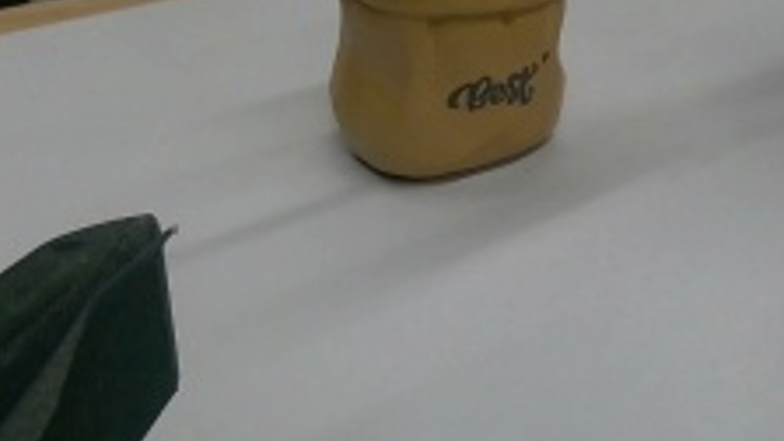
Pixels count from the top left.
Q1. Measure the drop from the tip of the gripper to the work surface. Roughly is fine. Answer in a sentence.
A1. The tips are 7 cm up.

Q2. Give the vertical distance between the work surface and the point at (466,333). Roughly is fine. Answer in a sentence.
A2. Its height is 0 cm.

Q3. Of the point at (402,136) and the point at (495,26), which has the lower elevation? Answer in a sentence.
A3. It's the point at (402,136).

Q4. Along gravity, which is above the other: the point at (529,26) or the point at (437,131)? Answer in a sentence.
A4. It's the point at (529,26).

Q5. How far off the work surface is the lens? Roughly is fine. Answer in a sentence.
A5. The camera is at 14 cm.

